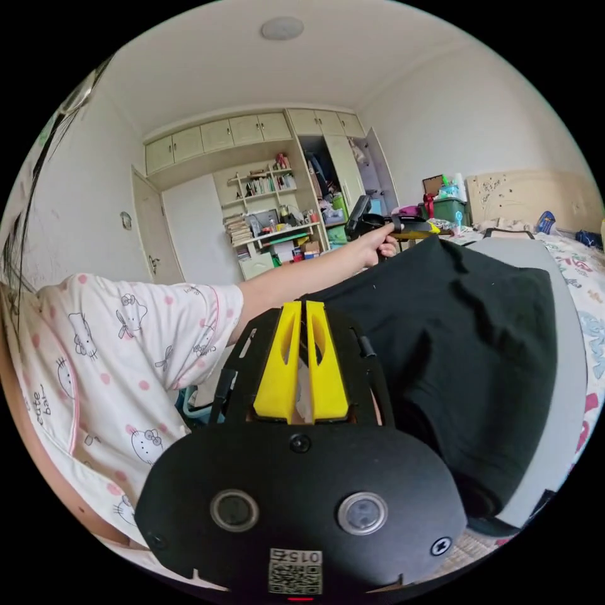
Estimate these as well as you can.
Could you estimate how far the surface at x=296, y=251 is from the camera? No need to be exact.
3.8 metres
Tell me how far into the scene the surface at x=339, y=167 sits, measured from the camera. No need to be exact.
3.1 metres
Tell me how far into the scene the surface at x=411, y=181 sits, measured from the camera. No need to be exact.
2.7 metres
Now find how far the surface at x=296, y=251 is from the surface at x=316, y=246. No need to be exact.
0.5 metres
What's the distance to the surface at x=176, y=210 from the camera position? No need to be exact.
3.1 metres
What is the distance between the surface at x=205, y=216 and the surface at x=176, y=210, measured point to point? No need to be exact.
0.7 metres
At what distance from the camera does the surface at x=205, y=216 appear? No need to be exact.
3.3 metres
